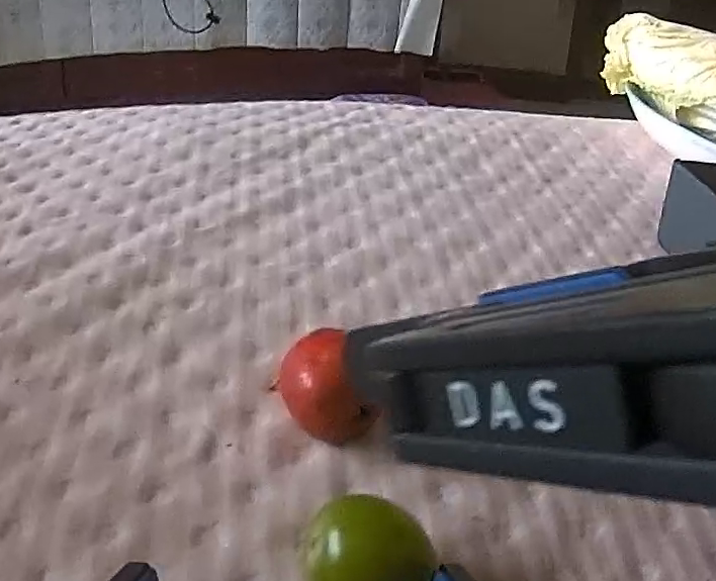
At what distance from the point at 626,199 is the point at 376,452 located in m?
0.246

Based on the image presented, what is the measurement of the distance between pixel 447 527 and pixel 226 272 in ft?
0.470

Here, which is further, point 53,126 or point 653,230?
point 53,126

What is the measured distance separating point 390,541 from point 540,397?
0.083m

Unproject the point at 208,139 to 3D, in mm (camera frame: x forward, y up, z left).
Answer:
(402, 84, 80)

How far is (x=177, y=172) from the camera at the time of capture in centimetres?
36.7

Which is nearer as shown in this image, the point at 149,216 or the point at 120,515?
the point at 120,515

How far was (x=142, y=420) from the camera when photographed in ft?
0.701

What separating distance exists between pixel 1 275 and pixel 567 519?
0.225 m

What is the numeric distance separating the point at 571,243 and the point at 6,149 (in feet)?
0.993

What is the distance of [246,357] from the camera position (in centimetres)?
24.4

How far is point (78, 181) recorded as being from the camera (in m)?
0.355

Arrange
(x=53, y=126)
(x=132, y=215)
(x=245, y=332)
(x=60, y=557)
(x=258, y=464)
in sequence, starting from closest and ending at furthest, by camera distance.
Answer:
(x=60, y=557)
(x=258, y=464)
(x=245, y=332)
(x=132, y=215)
(x=53, y=126)

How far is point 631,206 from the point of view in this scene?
0.379 meters

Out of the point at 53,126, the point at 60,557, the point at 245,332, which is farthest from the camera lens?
the point at 53,126

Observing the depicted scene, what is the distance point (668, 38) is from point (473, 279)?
283mm

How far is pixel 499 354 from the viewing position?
0.307ft

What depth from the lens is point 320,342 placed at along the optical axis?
0.211 m

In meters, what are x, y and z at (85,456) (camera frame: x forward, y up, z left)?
(0.199, -0.046, 0.077)

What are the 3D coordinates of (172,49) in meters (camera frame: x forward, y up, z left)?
(1.627, 0.561, 0.408)

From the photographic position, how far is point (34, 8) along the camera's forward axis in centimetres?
153.0

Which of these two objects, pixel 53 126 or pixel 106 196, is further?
pixel 53 126

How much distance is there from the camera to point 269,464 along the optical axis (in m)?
0.204
